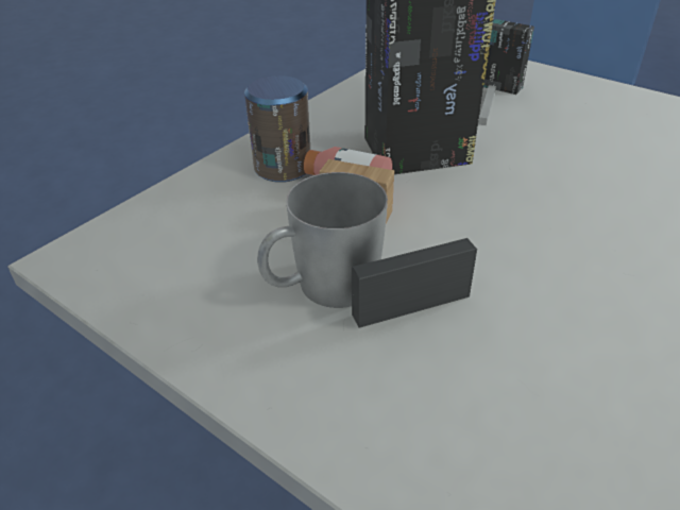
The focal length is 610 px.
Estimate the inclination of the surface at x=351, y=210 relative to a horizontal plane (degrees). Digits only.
86
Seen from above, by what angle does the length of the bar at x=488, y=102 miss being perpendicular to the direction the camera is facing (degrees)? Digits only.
73
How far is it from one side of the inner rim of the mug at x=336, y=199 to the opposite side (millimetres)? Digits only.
89
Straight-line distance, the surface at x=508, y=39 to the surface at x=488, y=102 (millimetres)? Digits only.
98
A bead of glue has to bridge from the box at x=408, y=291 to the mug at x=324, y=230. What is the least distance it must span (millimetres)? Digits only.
6
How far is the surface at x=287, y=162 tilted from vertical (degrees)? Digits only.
0
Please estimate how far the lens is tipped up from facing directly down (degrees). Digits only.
51
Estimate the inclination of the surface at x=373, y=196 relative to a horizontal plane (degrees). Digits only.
88
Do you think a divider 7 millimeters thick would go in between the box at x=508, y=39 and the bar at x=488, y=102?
yes
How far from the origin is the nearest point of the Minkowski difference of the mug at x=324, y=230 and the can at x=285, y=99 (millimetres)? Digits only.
147
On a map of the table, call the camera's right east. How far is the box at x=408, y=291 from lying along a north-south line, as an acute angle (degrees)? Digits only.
71
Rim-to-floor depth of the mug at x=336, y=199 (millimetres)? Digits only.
93
